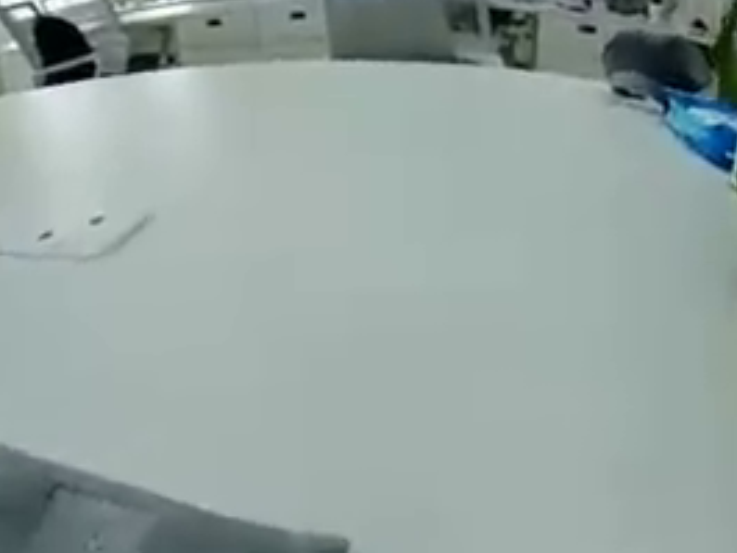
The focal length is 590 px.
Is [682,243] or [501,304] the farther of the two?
[682,243]

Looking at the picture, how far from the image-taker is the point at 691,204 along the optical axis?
1.231 feet

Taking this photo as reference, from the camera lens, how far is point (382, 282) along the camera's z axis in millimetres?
270

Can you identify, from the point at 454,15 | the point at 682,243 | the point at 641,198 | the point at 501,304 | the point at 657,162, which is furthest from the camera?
the point at 454,15

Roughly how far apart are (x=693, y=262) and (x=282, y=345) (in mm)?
236

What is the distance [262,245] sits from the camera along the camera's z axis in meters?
0.302

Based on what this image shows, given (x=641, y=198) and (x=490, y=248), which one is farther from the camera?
(x=641, y=198)

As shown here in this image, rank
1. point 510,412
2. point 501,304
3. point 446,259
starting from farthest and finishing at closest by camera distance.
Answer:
point 446,259 → point 501,304 → point 510,412

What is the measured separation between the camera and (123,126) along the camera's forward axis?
0.563 meters

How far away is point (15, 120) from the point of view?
2.283 feet

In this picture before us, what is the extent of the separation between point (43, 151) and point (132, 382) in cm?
42.7

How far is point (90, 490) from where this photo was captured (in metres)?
0.160

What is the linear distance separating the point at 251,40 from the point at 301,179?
93.38 inches

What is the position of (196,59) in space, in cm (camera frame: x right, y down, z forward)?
(-77.8, -107.8, 261.3)

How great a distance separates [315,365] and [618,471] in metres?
0.116

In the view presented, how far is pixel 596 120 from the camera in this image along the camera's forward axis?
0.549 meters

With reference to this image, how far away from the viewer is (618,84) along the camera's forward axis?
0.649m

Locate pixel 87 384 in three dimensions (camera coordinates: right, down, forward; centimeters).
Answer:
(-10.8, 4.0, 20.5)

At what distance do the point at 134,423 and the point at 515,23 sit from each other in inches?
98.87

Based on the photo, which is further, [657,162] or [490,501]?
[657,162]

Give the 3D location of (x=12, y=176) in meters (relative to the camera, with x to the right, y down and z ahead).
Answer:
(-0.316, -0.105, 0.459)

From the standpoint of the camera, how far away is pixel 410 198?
35.6 centimetres
